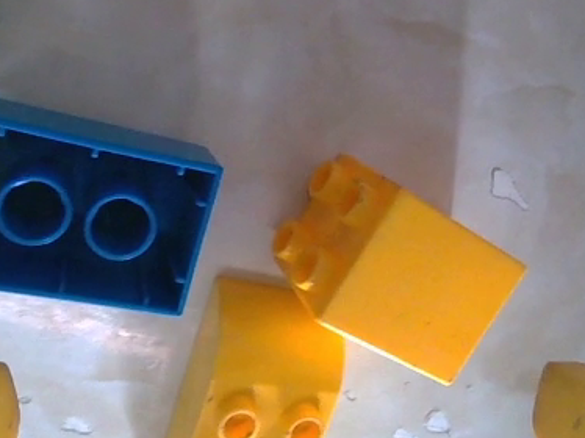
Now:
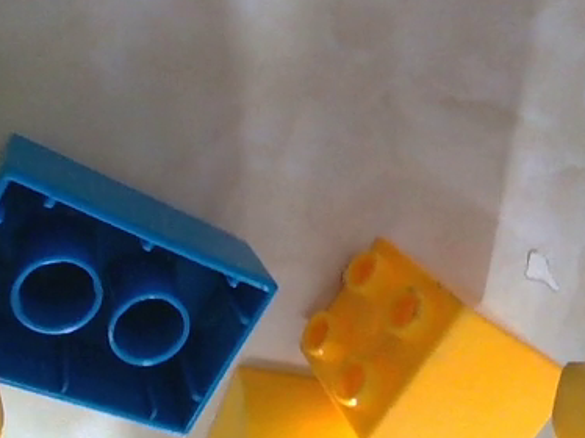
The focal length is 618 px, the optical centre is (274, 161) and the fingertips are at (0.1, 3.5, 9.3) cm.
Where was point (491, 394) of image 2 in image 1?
[439, 276]
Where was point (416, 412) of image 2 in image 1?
[365, 289]
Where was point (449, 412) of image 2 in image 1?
[398, 291]
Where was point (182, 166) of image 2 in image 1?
[149, 87]
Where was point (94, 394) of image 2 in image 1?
[90, 291]
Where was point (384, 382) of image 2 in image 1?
[334, 266]
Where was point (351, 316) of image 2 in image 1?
[312, 221]
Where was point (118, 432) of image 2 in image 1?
[111, 337]
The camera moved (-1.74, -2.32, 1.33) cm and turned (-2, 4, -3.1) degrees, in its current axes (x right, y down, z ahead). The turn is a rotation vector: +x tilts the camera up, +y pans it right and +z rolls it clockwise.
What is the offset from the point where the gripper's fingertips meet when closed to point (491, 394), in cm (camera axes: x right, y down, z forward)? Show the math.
Match in image 1: (439, 276)
Lens distortion: small
With the camera's turn undone = (439, 276) rotated by (2, -4, 3.1) degrees = (387, 260)
Shift in y = 260 − 394 = -134 px
Pixels from centre = 260 − 161 = 99 px
Depth = (focal length × move down − pixels from centre × move ahead) / shift = (618 × (-2.32) − 99 × 1.33) / (-134) = (-1433.76 − 131.67) / (-134) = -1565.43 / (-134) = 11.7 cm
Right of the camera = (x − centre x) × depth / focal length = (491 − 274) × 11.7 / 618 = 4.1 cm
Down from the camera = (y − centre y) × depth / focal length = (394 − 161) × 11.7 / 618 = 4.4 cm
From the fingertips = (right, down, depth) − fingertips = (4.1, 4.4, 11.7) − (0.1, 3.5, 9.3) = (4.0, 0.9, 2.4) cm
Between the fingers? no
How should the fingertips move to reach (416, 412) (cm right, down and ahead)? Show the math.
Match in image 1: (365, 289)
Lens distortion: small
With the camera's turn undone = (365, 289) rotated by (2, -4, 3.1) degrees = (315, 269)
Shift in y = 269 − 412 = -143 px
Pixels from centre = 269 − 161 = 108 px
Depth = (focal length × move down − pixels from centre × move ahead) / shift = (618 × (-2.32) − 108 × 1.33) / (-143) = (-1433.76 − 143.64) / (-143) = -1577.4 / (-143) = 11.0 cm
Right of the camera = (x − centre x) × depth / focal length = (416 − 274) × 11.0 / 618 = 2.5 cm
Down from the camera = (y − centre y) × depth / focal length = (412 − 161) × 11.0 / 618 = 4.5 cm
From the fingertips = (right, down, depth) − fingertips = (2.5, 4.5, 11.0) − (0.1, 3.5, 9.3) = (2.4, 1.0, 1.7) cm
Between the fingers? maybe
